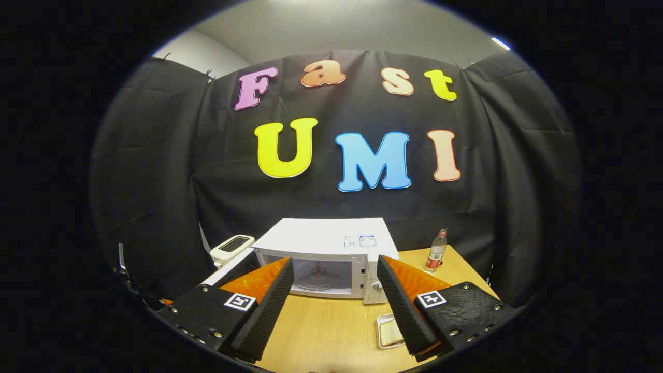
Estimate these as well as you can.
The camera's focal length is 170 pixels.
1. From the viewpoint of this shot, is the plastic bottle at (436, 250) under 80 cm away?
yes
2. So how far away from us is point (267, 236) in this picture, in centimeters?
51.4 cm
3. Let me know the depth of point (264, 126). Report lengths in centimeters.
72.4 cm
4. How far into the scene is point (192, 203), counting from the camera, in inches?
25.7 in
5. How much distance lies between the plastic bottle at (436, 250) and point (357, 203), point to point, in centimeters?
43.3 cm
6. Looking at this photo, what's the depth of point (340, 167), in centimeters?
75.0 cm
